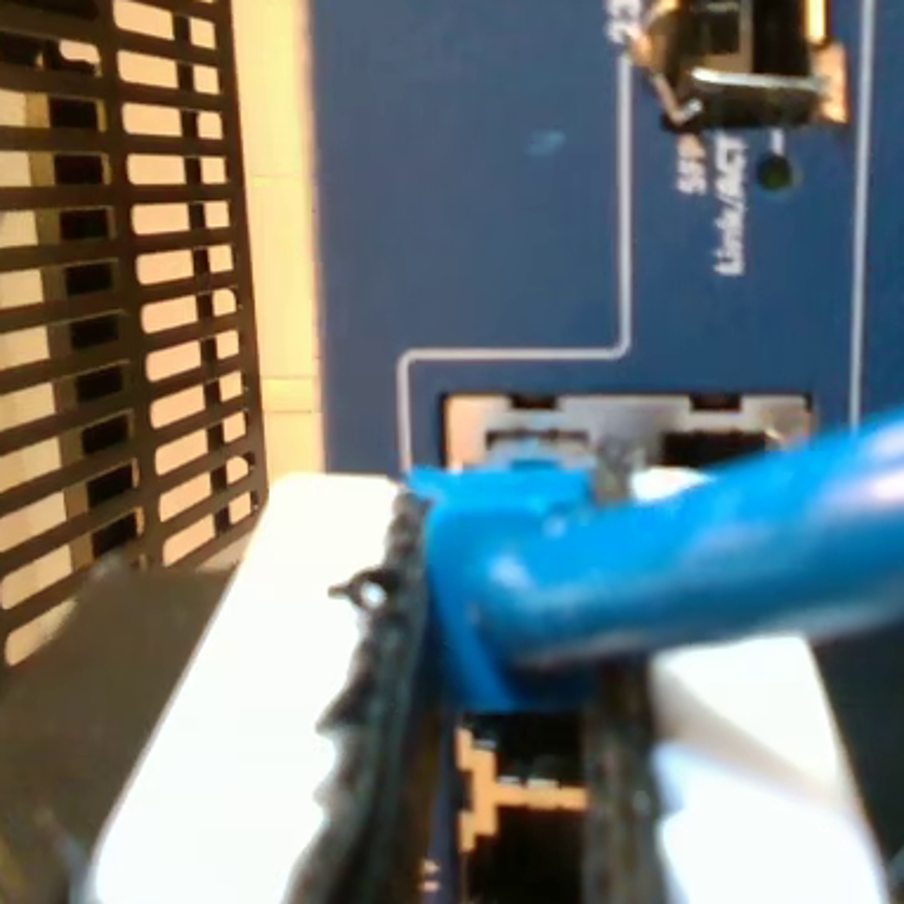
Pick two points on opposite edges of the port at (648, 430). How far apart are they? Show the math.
Real span ≈ 2.6 cm
Endpoints: (444, 430), (810, 430)
Span in pixels = 810 - 444 = 366 px
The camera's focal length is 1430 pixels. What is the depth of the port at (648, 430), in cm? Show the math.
Distance from the camera = focal length * real span / span in pixels = 1430 * 2.6 / 366 = 10.2 cm
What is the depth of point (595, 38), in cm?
9.4
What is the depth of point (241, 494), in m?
0.50
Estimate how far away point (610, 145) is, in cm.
9.5
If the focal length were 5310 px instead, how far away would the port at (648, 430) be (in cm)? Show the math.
Distance from the camera = focal length * real span / span in pixels = 5310 * 2.6 / 366 = 37.7 cm
